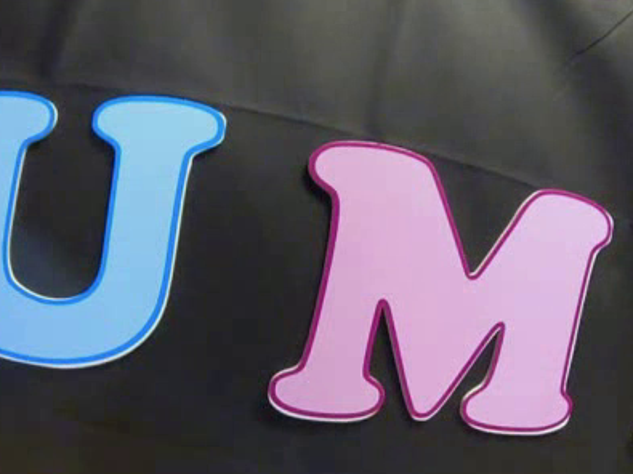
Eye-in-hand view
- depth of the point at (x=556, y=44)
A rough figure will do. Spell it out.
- Fifty-three centimetres.
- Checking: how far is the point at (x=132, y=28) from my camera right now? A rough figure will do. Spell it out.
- Forty-nine centimetres.
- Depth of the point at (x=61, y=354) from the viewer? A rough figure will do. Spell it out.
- Forty-seven centimetres.
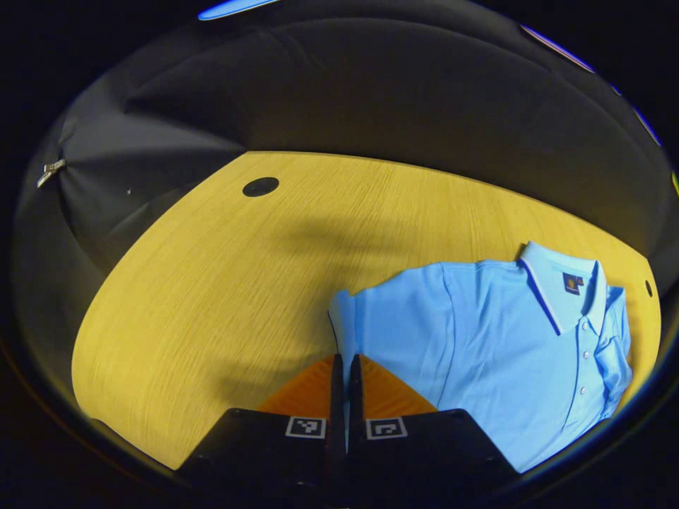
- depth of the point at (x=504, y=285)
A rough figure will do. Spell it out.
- Seventeen centimetres.
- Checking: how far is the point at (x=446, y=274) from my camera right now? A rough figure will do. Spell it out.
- Nineteen centimetres.
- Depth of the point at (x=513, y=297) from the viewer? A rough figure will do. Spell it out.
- Sixteen centimetres.
